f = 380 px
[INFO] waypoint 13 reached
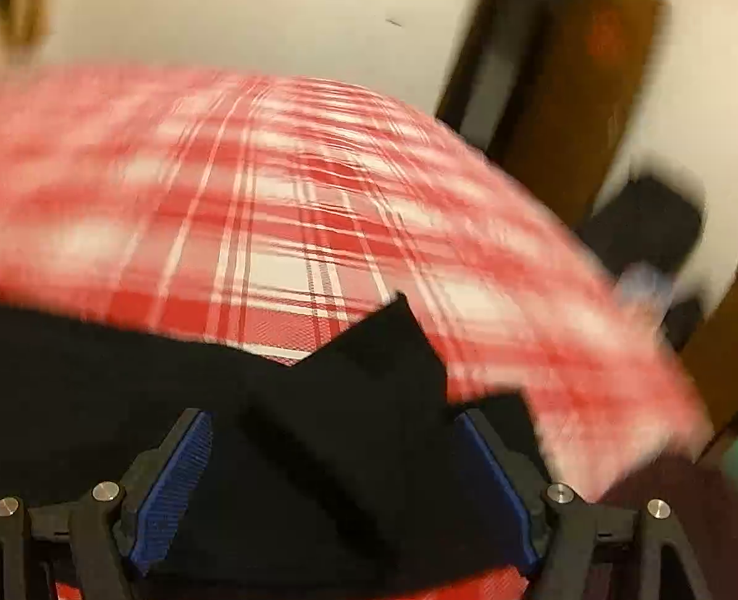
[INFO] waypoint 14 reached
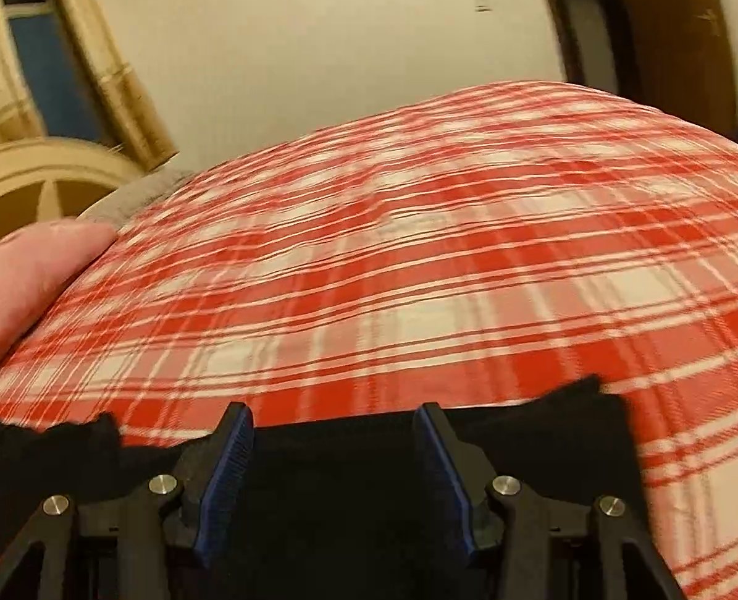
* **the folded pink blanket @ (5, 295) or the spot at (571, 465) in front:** the spot at (571, 465)
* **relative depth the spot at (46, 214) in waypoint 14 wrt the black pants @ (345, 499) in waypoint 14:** 85.5cm
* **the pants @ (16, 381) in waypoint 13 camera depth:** 14.5cm
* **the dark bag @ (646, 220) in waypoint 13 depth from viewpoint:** 158.1cm
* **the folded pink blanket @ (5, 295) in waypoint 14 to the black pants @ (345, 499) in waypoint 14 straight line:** 78.5cm
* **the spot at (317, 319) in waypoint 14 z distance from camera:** 32.1cm
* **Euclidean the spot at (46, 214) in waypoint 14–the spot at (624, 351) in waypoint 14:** 163.9cm
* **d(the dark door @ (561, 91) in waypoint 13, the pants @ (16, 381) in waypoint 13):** 300.2cm
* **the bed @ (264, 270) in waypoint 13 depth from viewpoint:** 28.8cm
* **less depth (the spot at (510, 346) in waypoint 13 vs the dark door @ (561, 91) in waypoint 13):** the spot at (510, 346) in waypoint 13
